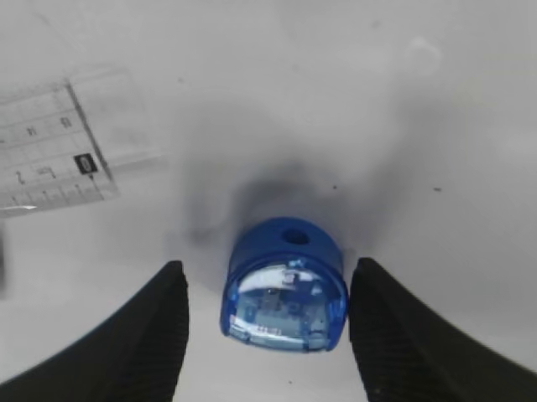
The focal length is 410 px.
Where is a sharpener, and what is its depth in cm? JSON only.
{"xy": [285, 287], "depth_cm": 11.5}
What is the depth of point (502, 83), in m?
0.105
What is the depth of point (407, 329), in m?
0.081
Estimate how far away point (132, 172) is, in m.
0.123
